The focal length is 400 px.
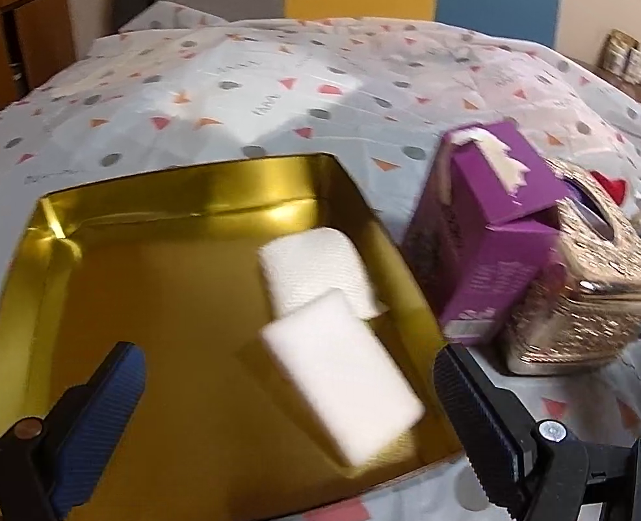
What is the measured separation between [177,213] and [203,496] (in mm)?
248

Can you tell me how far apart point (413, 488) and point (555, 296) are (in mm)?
145

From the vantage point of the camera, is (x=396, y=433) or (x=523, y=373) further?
(x=523, y=373)

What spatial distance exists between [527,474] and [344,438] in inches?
5.89

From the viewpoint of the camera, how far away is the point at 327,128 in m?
0.500

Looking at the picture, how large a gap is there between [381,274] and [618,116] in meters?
0.854

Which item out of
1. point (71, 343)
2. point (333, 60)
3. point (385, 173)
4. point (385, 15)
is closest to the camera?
point (71, 343)

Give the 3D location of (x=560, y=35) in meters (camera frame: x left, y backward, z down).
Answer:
(-0.877, -1.068, -0.772)

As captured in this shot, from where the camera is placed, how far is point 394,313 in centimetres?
28.2

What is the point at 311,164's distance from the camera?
35.6 centimetres

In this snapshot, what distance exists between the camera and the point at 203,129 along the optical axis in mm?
444

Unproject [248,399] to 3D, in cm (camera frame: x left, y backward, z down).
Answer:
(4.4, -24.1, 8.9)

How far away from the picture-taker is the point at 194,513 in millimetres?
185

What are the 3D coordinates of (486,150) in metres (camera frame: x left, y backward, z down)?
(-0.110, -0.238, -0.070)

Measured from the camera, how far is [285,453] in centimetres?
21.8

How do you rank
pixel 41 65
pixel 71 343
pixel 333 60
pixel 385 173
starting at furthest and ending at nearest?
pixel 41 65
pixel 333 60
pixel 385 173
pixel 71 343

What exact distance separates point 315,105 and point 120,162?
0.280 metres

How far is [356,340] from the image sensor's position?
8.93 inches

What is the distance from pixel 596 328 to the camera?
22.8 cm

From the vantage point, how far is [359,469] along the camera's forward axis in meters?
0.215

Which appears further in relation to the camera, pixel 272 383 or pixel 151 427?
pixel 272 383

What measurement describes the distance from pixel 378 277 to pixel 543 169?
14.3cm

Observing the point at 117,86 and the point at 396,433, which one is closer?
the point at 396,433
